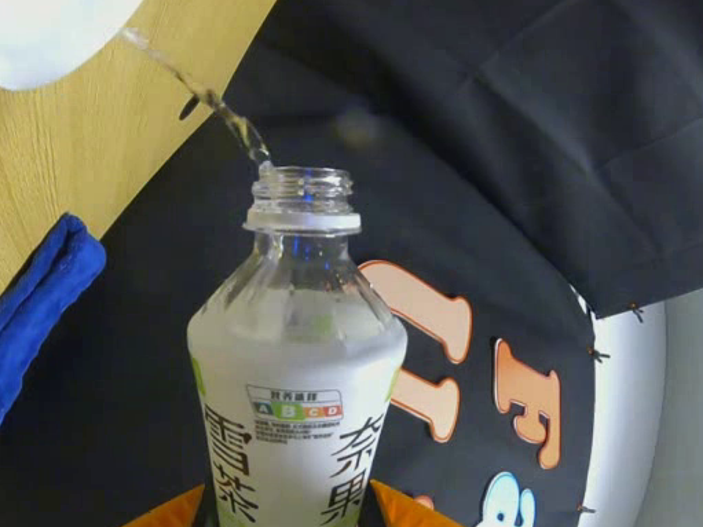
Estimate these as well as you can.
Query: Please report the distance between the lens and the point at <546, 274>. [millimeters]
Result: Depth: 1210 mm.
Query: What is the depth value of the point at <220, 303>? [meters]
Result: Roughly 0.093 m from the viewpoint.
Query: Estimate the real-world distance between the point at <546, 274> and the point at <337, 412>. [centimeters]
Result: That's roughly 126.3 cm.
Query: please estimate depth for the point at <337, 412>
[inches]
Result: About 3.4 in from the camera.
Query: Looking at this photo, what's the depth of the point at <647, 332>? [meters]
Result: Somewhere near 1.714 m.
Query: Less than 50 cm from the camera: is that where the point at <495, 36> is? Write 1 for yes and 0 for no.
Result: 0
